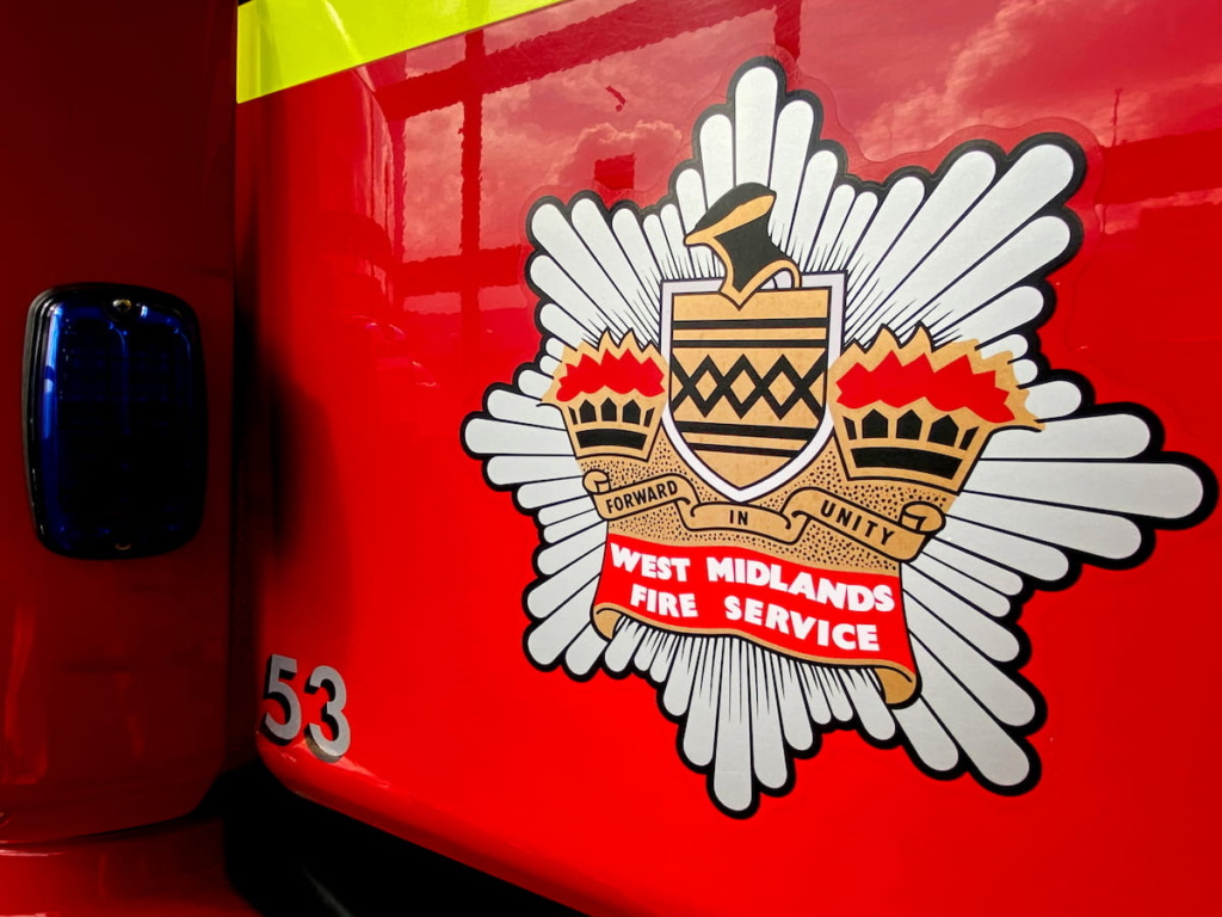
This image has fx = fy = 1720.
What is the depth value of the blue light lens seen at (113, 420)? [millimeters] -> 912 millimeters
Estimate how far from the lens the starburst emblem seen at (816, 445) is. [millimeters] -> 735 millimeters
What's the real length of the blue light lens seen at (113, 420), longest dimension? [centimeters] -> 14 centimeters
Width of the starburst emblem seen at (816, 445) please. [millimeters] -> 297 millimeters
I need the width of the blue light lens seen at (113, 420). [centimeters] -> 9 centimeters
